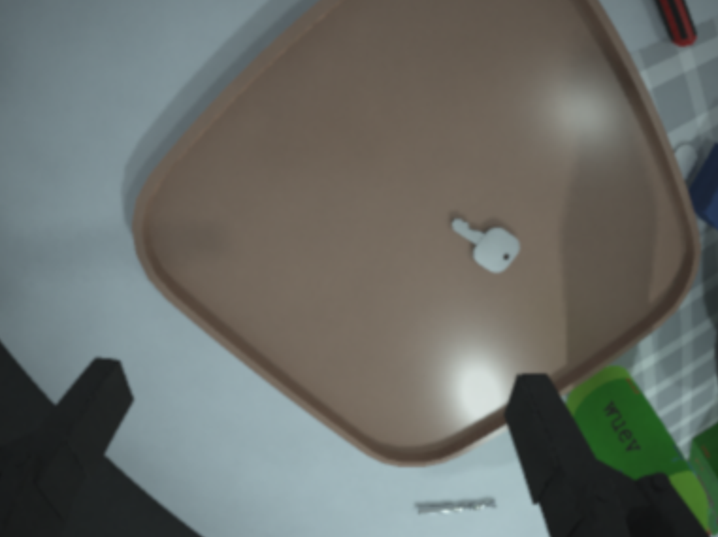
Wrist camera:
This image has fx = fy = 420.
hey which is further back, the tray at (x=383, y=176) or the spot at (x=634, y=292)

The spot at (x=634, y=292)

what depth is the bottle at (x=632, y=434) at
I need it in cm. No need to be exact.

Roughly 22 cm

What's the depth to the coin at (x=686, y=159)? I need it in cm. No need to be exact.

Roughly 20 cm

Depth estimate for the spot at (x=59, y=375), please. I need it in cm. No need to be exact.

Roughly 27 cm

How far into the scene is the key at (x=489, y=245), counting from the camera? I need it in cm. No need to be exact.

Roughly 22 cm

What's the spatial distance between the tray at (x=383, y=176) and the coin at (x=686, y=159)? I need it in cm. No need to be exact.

Roughly 19 cm

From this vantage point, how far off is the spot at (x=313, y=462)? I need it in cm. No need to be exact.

Roughly 31 cm

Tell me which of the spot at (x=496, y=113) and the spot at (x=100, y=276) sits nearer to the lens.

The spot at (x=496, y=113)

